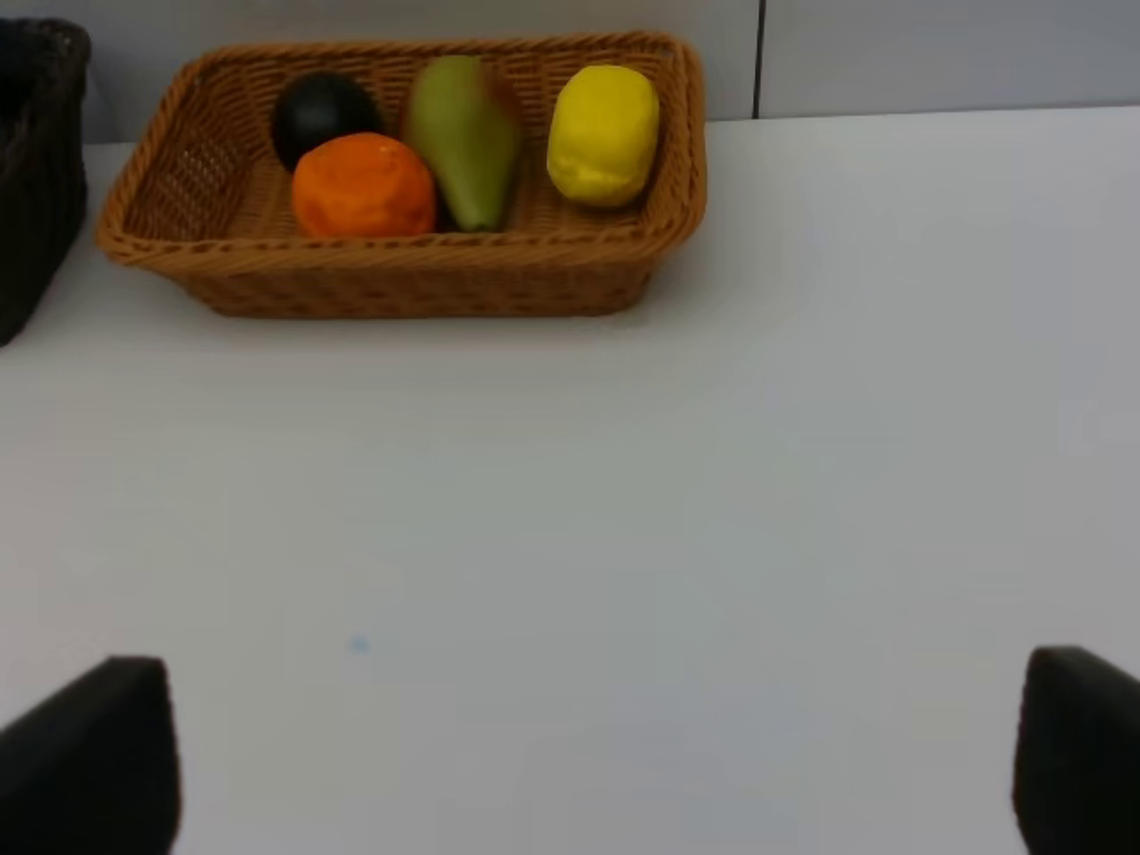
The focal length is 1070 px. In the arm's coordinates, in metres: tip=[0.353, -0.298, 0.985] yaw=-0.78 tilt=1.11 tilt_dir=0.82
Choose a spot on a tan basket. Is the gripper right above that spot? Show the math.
Tan basket: pixel (390, 278)
Going straight down, the gripper lands: below the image
Gap right in the image ≈ -0.100 m
Gap up in the image ≈ 0.343 m
Image right, in the arm's axes = (cos(yaw), sin(yaw)) = (cos(-0.78), sin(-0.78)) = (0.711, -0.703)
Image up, in the arm's axes = (-sin(yaw), cos(yaw)) = (0.703, 0.711)
Move = gap right × image right + gap up × image up = -0.100 × (0.711, -0.703) + 0.343 × (0.703, 0.711) = (0.170, 0.314) m
Target = tip + move = (0.353, -0.298) + (0.170, 0.314) = (0.523, 0.016) m
Distance to move = √(0.170² + 0.314²) = 0.357 m
Lined up (within 0.02 m)? 0.357 ≥ 0.02, so no
